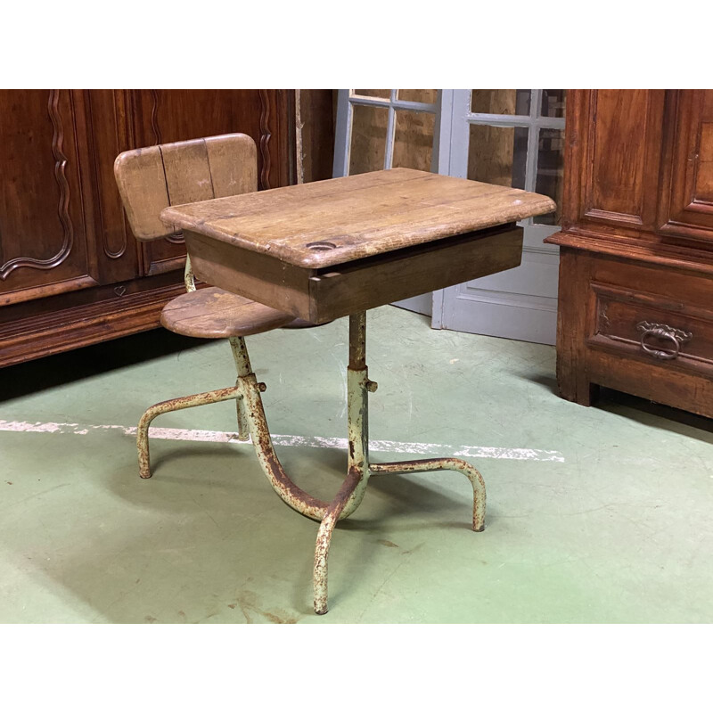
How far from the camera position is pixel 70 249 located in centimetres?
339

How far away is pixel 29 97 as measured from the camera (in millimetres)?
3137

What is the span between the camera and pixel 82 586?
239 cm

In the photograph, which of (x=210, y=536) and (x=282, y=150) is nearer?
(x=210, y=536)

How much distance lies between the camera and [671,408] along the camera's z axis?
10.9 feet

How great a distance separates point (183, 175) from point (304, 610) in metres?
1.28

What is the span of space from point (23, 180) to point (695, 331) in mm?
2200

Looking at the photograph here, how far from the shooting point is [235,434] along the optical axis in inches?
125

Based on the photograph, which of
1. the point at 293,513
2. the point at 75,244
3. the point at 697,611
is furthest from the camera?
the point at 75,244

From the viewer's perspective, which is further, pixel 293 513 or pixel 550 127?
pixel 550 127

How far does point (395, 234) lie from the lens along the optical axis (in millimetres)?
2098

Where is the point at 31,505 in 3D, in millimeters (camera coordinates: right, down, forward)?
(-917, 421, 2762)

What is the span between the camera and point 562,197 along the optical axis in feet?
10.8

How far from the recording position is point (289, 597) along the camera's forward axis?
2.35 m

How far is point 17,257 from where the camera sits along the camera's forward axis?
3258 millimetres

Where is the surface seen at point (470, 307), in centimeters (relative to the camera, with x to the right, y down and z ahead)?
(47, -20, 404)

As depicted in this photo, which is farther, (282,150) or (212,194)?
(282,150)

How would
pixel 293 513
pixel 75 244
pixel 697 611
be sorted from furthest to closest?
pixel 75 244
pixel 293 513
pixel 697 611

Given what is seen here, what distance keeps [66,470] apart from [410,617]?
125 cm

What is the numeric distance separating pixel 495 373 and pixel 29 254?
1.69m

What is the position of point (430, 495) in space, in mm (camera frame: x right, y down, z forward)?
(213, 398, 2795)

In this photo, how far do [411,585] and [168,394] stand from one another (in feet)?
4.63

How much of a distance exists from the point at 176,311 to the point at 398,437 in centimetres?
85
